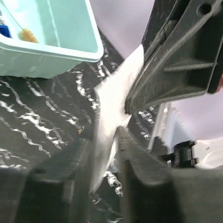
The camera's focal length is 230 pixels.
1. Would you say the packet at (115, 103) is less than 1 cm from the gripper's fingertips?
No.
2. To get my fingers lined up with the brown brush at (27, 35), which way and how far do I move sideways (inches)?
7 in left.
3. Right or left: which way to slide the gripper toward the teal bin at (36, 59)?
Left.
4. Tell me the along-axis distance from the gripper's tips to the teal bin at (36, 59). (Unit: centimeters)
20 cm.
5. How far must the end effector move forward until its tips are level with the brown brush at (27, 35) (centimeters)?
34 cm.
